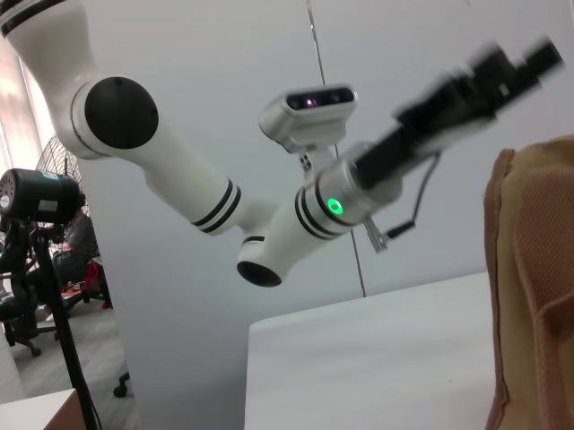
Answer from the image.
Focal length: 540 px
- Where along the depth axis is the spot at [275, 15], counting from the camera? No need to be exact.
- 82 cm
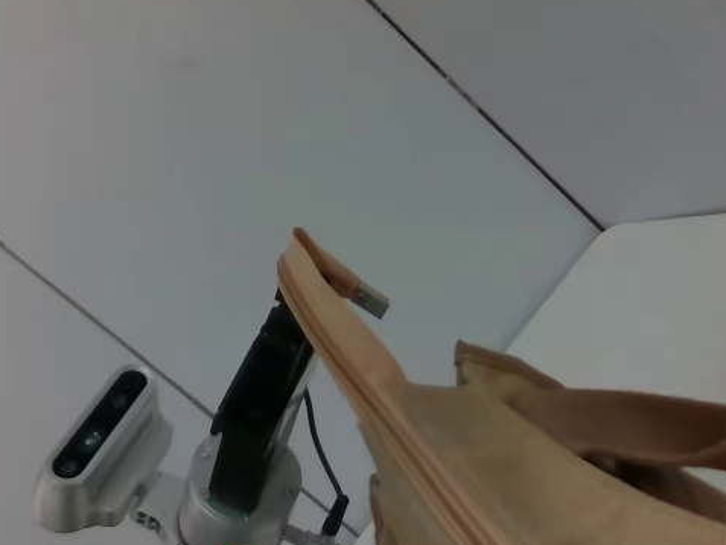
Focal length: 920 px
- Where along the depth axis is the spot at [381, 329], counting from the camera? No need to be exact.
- 92 cm
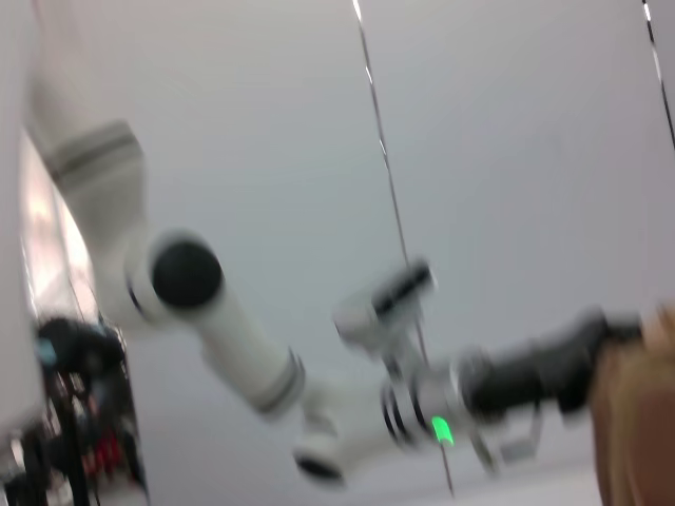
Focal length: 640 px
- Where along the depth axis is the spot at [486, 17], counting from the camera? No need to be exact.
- 89 cm
